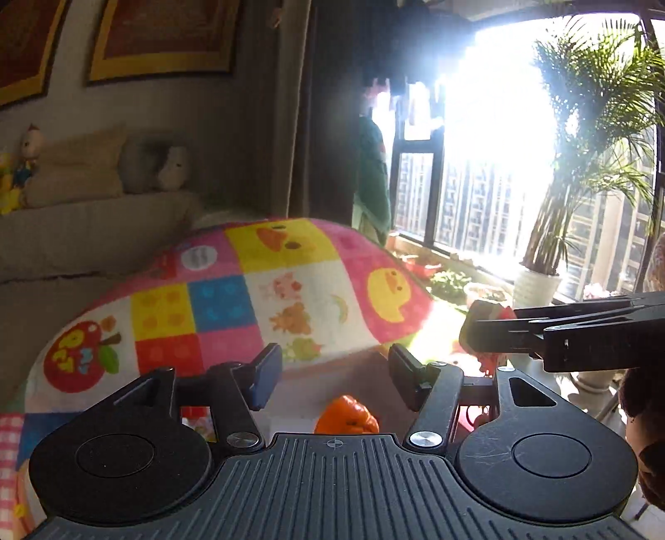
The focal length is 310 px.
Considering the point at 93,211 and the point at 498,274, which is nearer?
the point at 93,211

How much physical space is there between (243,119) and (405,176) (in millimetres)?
2303

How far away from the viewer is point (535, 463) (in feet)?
0.150

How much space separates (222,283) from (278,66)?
25.83 inches

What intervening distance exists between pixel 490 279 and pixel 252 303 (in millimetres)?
2132

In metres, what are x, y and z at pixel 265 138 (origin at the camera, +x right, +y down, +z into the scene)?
(-0.217, -0.430, 0.905)

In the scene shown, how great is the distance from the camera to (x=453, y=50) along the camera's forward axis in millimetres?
1538

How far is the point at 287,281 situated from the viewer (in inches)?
21.85

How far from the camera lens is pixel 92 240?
88.5 centimetres

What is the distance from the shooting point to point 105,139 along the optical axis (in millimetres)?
923

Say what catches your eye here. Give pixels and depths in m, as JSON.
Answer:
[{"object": "palm", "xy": [582, 145], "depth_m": 1.199}]

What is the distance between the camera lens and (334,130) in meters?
1.039

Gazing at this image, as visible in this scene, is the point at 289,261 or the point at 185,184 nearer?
the point at 289,261

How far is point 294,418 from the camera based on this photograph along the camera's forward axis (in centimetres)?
34.4

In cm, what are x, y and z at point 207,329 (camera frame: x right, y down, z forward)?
(-19.3, 8.4, 44.3)

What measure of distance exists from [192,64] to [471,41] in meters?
1.800

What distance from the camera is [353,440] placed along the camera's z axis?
0.202 ft

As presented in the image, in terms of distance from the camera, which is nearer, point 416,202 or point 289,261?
point 289,261
